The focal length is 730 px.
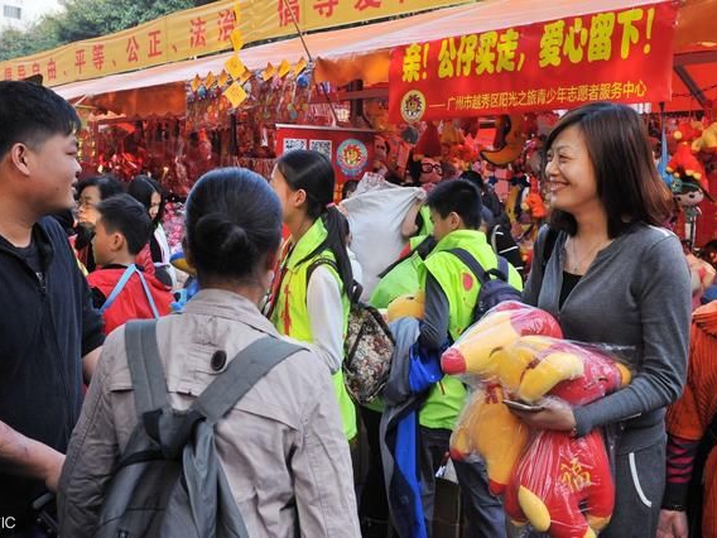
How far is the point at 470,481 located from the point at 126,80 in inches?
332

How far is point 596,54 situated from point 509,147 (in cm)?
203

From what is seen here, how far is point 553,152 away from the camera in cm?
193

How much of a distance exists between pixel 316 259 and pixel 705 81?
13.2 ft

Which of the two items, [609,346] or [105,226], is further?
[105,226]

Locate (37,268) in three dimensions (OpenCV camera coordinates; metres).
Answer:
(-0.79, 0.00, 1.79)

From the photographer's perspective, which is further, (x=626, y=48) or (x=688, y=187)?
(x=688, y=187)

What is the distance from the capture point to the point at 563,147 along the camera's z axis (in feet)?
6.20

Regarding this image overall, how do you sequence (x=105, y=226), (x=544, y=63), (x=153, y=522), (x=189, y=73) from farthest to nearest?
(x=189, y=73), (x=544, y=63), (x=105, y=226), (x=153, y=522)

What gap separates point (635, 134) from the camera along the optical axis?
6.04 feet

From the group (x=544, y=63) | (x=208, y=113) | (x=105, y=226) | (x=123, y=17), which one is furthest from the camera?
(x=123, y=17)

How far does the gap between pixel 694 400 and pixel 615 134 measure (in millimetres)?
717

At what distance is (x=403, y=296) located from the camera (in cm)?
366

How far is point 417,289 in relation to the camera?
3.95 m

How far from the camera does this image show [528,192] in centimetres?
571

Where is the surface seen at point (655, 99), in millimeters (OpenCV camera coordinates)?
(1359, -776, 3365)

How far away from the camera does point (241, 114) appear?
22.8 ft

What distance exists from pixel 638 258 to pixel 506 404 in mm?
481

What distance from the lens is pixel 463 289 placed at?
3.27 meters

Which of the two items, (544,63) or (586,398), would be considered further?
(544,63)

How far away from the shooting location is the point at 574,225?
1998 mm

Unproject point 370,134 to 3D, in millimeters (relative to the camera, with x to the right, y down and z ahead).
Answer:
(96, -1074, 5846)

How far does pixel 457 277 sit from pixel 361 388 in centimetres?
69
